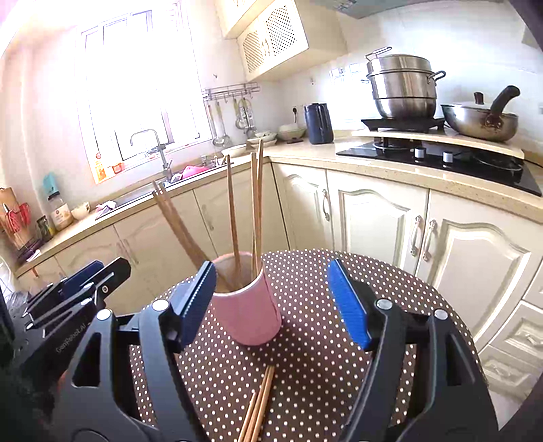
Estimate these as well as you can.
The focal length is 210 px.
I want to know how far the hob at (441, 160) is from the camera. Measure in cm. 48.8 centimeters.
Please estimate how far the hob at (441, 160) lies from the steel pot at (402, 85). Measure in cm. 29.6 centimeters.
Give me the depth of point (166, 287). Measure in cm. 96.1 centimeters.
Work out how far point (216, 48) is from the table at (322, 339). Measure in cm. 185.8 centimeters.
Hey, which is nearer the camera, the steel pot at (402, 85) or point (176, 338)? Point (176, 338).
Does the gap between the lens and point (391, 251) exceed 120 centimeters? No.
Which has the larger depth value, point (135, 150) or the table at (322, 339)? Point (135, 150).
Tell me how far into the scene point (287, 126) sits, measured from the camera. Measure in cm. 153.6 centimeters.
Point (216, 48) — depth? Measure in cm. 127.2 centimeters.
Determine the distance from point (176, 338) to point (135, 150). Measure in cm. 165.1 centimeters.
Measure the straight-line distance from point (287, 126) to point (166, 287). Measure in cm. 138.5 centimeters.
